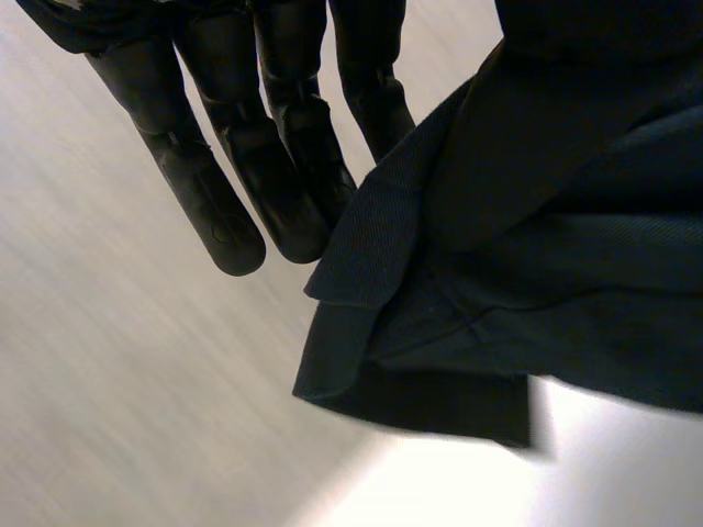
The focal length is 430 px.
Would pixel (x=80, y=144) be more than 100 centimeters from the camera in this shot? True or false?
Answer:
false
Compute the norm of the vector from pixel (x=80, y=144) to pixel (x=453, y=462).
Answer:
The distance from pixel (x=80, y=144) to pixel (x=453, y=462) is 53 centimeters.
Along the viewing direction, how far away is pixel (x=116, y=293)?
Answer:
The distance from the camera to pixel (x=116, y=293) is 48 centimeters.
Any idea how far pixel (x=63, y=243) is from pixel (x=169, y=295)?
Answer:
The direct distance between pixel (x=63, y=243) and pixel (x=169, y=295) works out to 12 centimeters.
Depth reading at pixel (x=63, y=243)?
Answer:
The depth of pixel (x=63, y=243) is 46 centimeters.
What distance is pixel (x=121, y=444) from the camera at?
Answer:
The picture puts pixel (x=121, y=444) at a depth of 46 centimeters.
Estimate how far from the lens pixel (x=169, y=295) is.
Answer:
From the lens, pixel (x=169, y=295) is about 50 centimeters away.
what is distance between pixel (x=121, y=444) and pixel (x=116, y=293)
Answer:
A straight line from pixel (x=121, y=444) to pixel (x=116, y=293) would be 16 centimeters long.
